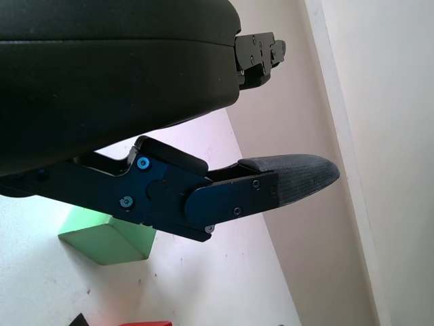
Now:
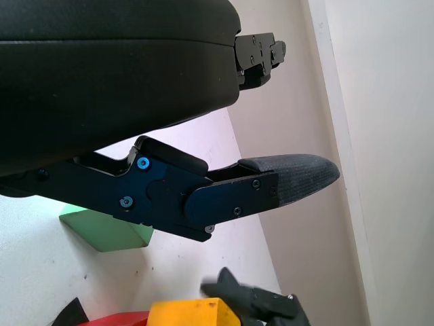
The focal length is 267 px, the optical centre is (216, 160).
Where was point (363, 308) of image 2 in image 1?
[369, 296]
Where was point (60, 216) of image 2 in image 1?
[59, 235]
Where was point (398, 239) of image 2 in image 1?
[401, 227]
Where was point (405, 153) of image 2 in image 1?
[405, 142]
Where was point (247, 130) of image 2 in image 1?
[246, 126]
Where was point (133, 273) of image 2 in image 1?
[137, 282]
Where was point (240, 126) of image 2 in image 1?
[238, 122]
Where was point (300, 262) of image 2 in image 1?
[304, 254]
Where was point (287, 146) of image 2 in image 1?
[286, 140]
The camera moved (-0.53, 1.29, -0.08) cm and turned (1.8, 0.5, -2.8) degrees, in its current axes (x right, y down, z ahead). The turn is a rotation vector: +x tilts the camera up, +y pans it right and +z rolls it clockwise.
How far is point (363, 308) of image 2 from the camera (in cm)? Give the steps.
Same point in image 1: (369, 296)
Lens distortion: small
With the camera's turn undone = (369, 296) rotated by (-1.8, -0.5, 2.8) degrees = (361, 313)
Disparity in y = 313 - 308 = 5 px, too small to triangulate
Depth by eye: about 69.0 cm
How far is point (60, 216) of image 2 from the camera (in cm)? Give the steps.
Same point in image 1: (59, 235)
Lens distortion: small
With the camera's turn undone = (59, 235) rotated by (-1.8, -0.5, 2.8) degrees = (51, 237)
Disparity in y = 237 - 216 = 21 px
Pixels from centre = 237 - 160 = 77 px
Depth = (focal length * move down - pixels from centre * move ahead) / disparity = (267 * 1.29 - 77 * (-0.08)) / 21 = (344.43 - (-6.16)) / 21 = 350.59 / 21 = 16.7 cm
